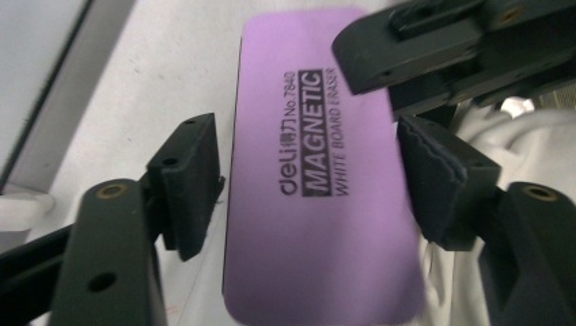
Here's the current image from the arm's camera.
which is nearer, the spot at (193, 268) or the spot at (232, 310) the spot at (232, 310)
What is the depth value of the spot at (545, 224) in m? 0.061 m
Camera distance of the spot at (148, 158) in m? 0.150 m
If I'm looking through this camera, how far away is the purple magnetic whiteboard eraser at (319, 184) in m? 0.094 m
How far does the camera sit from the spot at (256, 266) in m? 0.090 m
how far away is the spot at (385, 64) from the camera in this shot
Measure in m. 0.089 m
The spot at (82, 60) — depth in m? 0.137 m
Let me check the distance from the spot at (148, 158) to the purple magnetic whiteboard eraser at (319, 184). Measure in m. 0.099 m
